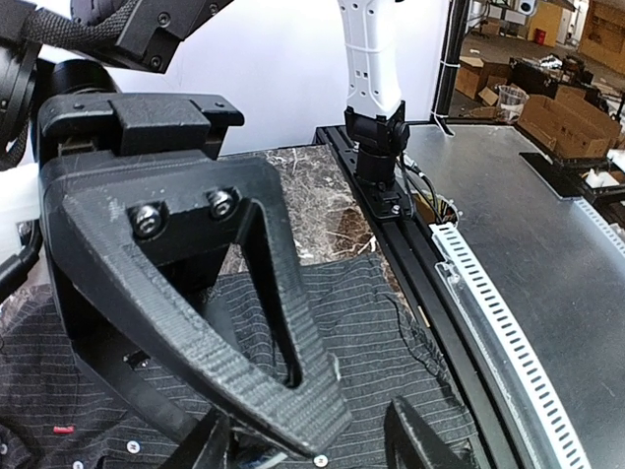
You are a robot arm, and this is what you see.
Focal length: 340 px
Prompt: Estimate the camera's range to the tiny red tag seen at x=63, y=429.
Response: approx. 23.8 centimetres

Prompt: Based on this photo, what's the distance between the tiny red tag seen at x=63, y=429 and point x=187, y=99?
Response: approx. 35.3 centimetres

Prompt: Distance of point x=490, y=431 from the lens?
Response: approx. 26.3 centimetres

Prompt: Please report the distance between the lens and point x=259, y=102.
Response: approx. 63.4 centimetres

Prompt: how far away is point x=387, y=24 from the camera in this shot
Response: approx. 31.3 centimetres

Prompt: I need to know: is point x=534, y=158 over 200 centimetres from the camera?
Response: no

